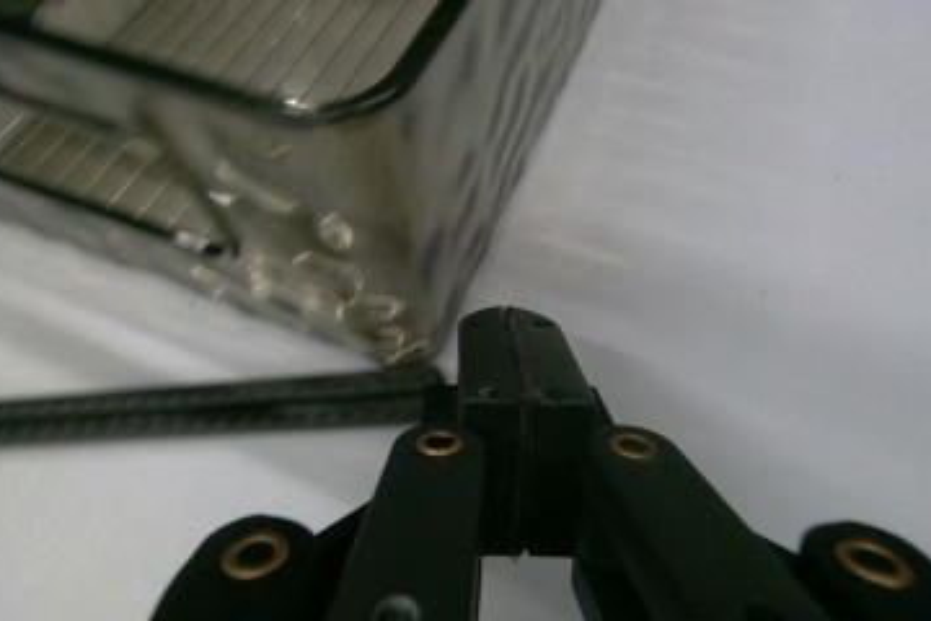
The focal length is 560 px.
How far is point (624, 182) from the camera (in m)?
0.148
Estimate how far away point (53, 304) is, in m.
0.139
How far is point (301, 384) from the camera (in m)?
0.124
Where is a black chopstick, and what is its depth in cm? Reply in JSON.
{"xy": [161, 404], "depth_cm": 12.4}
